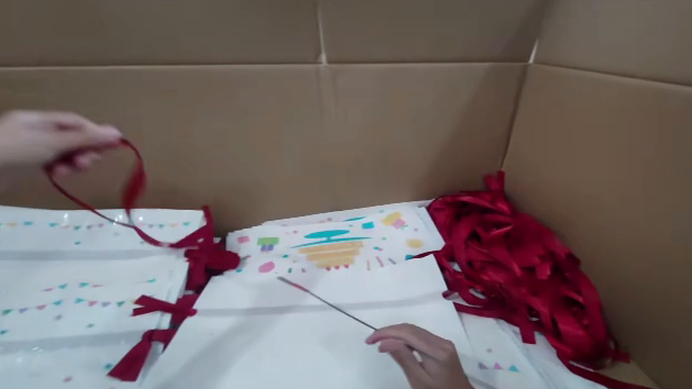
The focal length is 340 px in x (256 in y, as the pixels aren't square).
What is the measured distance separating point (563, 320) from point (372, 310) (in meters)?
0.272

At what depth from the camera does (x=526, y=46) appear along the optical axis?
1.900 ft

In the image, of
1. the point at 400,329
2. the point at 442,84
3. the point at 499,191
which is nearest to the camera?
the point at 400,329

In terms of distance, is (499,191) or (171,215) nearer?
(171,215)

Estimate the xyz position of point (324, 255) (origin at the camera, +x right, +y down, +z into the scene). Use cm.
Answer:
(-4.0, 16.2, 66.9)

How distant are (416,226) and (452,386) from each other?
17.94 inches

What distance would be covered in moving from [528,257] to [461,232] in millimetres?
130

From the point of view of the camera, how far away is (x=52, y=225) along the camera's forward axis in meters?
0.655

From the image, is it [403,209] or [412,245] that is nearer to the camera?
[412,245]

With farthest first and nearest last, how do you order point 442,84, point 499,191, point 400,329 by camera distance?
1. point 499,191
2. point 442,84
3. point 400,329

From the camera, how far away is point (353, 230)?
74.5 centimetres

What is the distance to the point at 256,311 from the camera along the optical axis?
0.520 m

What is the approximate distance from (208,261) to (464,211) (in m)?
0.482

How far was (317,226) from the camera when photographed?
0.763 metres

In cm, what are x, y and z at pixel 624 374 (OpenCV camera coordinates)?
(38.7, 33.3, 40.4)

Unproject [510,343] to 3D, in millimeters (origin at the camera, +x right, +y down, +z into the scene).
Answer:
(230, 278, 432)

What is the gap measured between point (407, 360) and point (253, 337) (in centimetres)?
26.4

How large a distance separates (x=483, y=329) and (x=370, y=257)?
26.8 centimetres

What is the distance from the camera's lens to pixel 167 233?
63.3 cm

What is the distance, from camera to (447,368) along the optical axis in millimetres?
284

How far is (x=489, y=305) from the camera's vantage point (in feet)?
1.633

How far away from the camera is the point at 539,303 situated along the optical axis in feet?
1.564

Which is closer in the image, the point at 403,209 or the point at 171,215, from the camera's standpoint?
the point at 171,215
